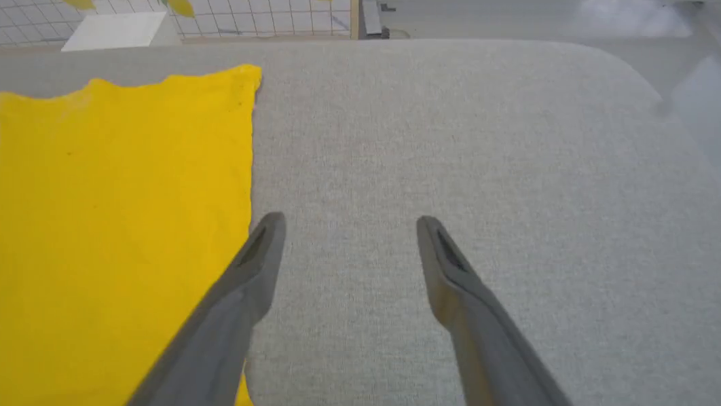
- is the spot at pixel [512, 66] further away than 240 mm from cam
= Yes.
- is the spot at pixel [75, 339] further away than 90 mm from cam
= Yes.
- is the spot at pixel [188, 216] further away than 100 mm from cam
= Yes.
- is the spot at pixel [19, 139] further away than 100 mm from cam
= Yes.
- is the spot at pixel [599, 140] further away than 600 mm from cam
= No.
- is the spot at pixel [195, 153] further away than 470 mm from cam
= No.
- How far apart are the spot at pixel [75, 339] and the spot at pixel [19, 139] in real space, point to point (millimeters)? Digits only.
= 217
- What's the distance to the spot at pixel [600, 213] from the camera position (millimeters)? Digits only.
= 270
